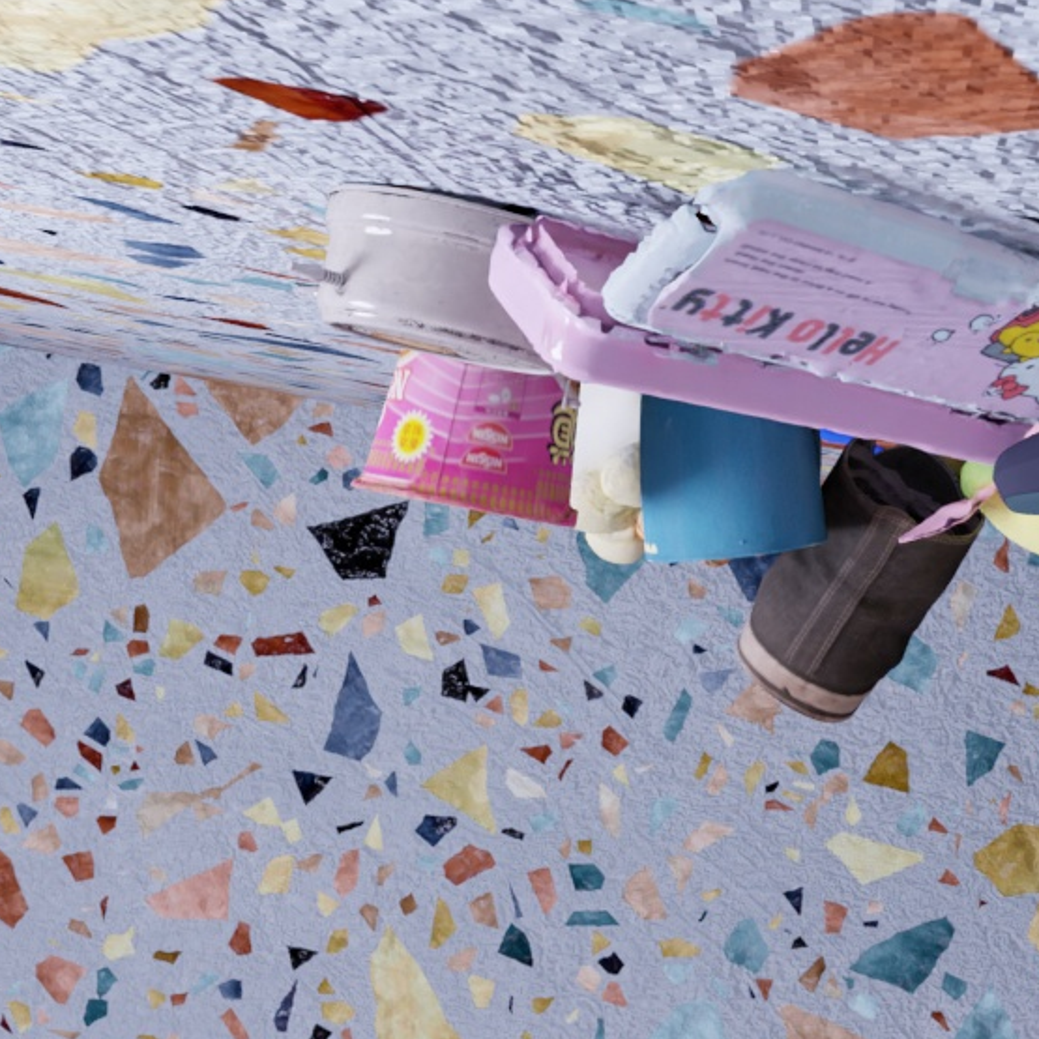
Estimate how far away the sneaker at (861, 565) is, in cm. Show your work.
Edges: (940, 459), (785, 705)
Real size parallel to the image plane ≈ 15.5 cm
Size in pixels = sqrt((940 - 785)^2 + (705 - 459)^2) = 291 px
Focal length ≈ 1720 px
Depth = focal length * real size / size in pixels = 1720 * 15.5 / 291 = 91.6 cm
